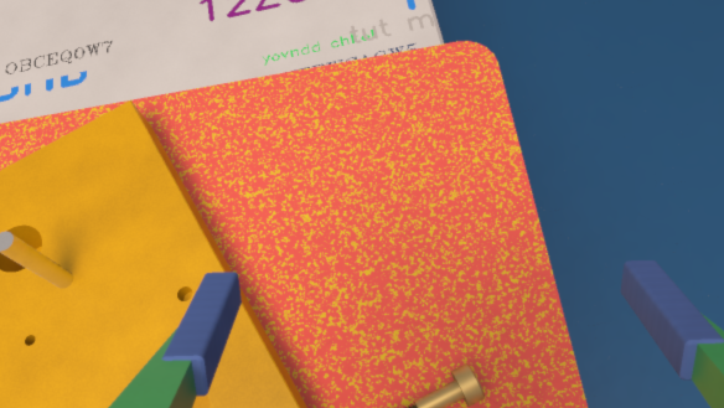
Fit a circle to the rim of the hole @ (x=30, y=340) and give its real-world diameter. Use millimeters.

approx. 4 millimetres

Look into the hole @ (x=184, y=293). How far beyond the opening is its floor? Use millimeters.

approx. 7 millimetres

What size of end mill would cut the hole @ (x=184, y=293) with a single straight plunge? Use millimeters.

approx. 6 millimetres

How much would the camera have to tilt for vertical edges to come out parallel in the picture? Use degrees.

approx. 63°

